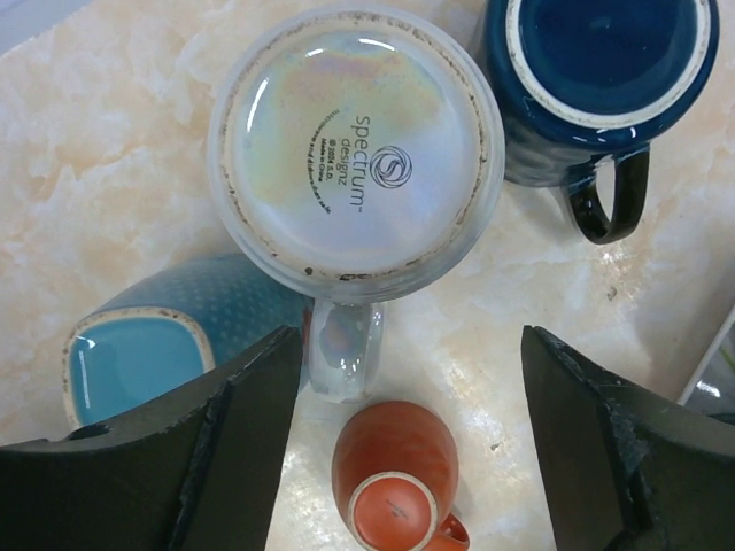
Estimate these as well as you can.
Work out how far point (433, 102) is from the camera's viewpoint. No need to be exact.
14 centimeters

What's the camera's distance to point (253, 144)? No need to be exact.
14 centimeters

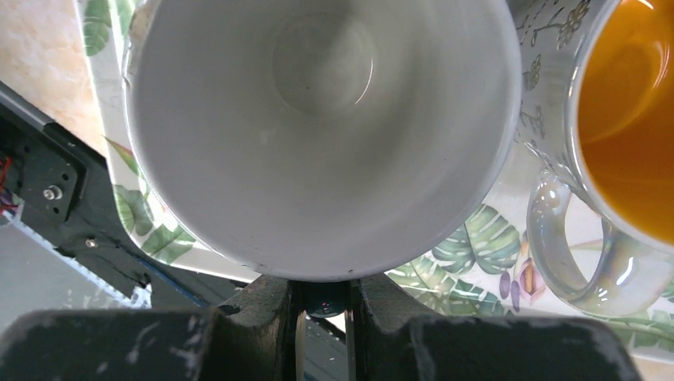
Work out how far point (232, 144) is from the camera's viewpoint. No need to be exact.
11 centimeters

What's the camera's distance to point (616, 219)? No need to be exact.
9 centimeters

